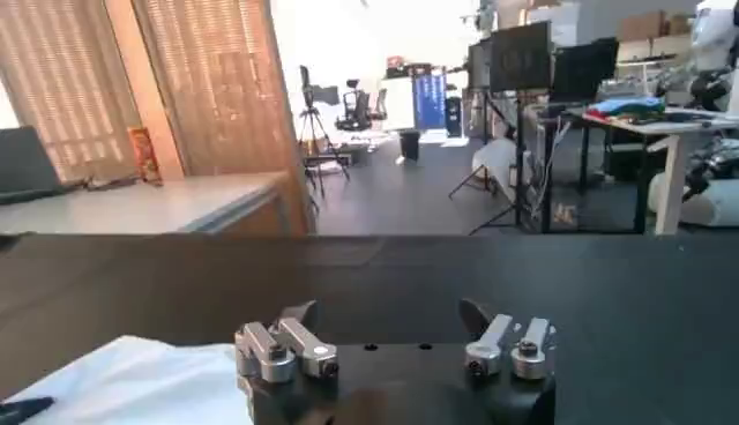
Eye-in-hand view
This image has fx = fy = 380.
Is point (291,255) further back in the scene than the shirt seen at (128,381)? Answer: Yes.
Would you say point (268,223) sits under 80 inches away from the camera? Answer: Yes.
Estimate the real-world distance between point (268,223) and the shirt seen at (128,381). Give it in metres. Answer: 1.03 metres.
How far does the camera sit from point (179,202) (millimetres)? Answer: 1099 millimetres.
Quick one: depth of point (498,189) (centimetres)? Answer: 357 centimetres.
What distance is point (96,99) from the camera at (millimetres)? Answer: 1771 millimetres.
